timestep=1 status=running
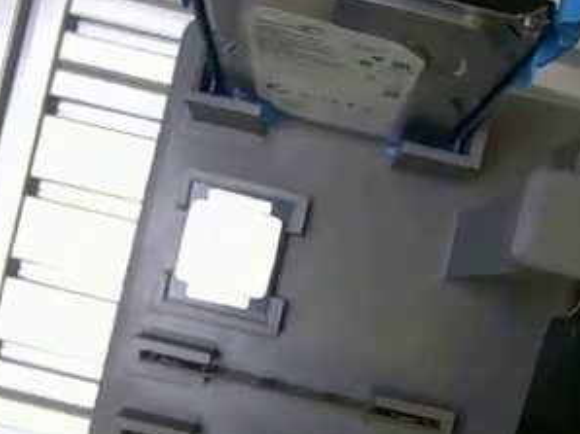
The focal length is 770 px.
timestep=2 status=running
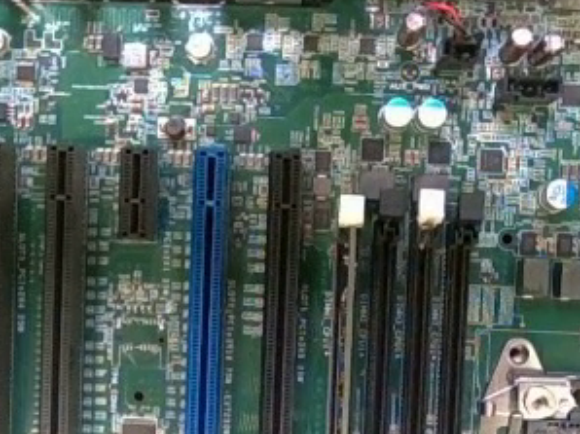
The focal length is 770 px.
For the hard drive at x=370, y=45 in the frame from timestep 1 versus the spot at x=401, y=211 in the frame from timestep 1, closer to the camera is the hard drive at x=370, y=45 in the frame from timestep 1.
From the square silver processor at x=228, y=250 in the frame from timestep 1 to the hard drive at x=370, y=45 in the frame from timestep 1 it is 12.7 centimetres.
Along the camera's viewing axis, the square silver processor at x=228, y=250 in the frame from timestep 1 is 34.3 centimetres out.
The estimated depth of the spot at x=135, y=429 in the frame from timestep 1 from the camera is 32.6 centimetres.
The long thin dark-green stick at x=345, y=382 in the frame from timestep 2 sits 20.9 centimetres from the camera.
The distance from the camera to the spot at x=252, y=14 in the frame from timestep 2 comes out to 22.4 centimetres.
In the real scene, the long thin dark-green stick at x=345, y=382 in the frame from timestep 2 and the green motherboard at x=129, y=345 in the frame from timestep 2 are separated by 6.2 centimetres, point to point.
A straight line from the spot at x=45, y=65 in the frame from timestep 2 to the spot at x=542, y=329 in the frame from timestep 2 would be 15.9 centimetres long.
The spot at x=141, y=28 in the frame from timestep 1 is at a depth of 37.7 centimetres.
